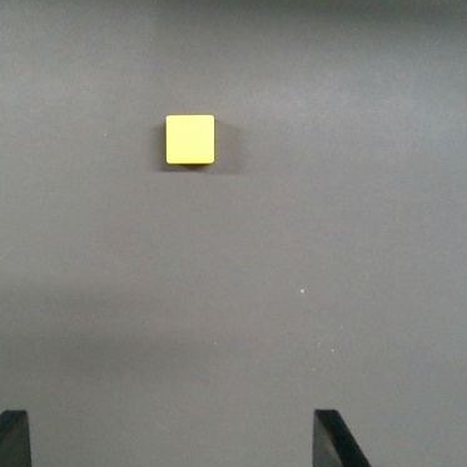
> Across, is the yellow block bigger than 8 cm?
no
> Tell me how far into the scene the yellow block sits, measured from the camera. I need it in cm. A rough figure will do.
Somewhere near 51 cm.
